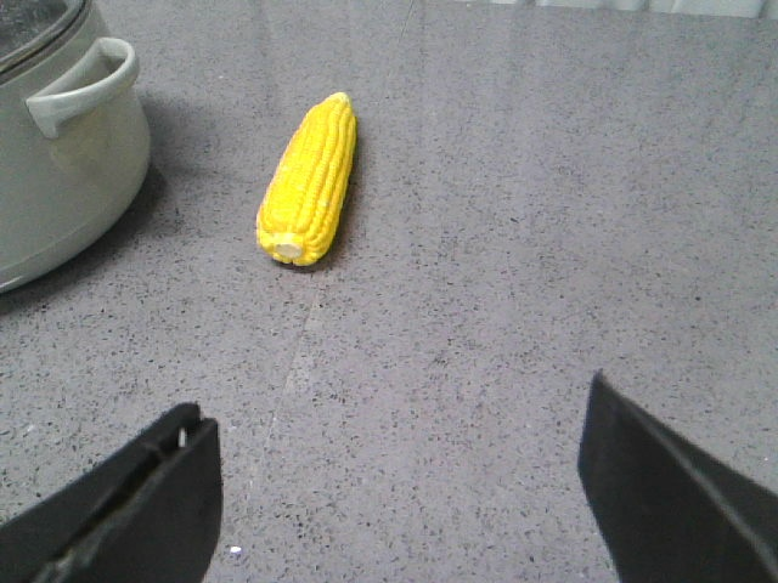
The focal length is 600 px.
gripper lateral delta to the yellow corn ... 5.8cm left.
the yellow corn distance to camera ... 36.8cm.
